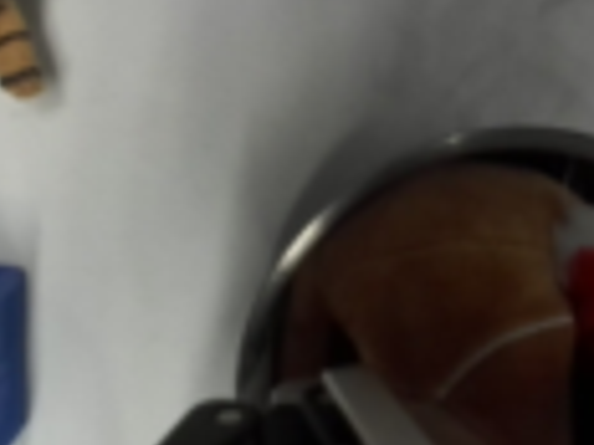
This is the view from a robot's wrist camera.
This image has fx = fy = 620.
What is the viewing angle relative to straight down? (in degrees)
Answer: 11 deg.
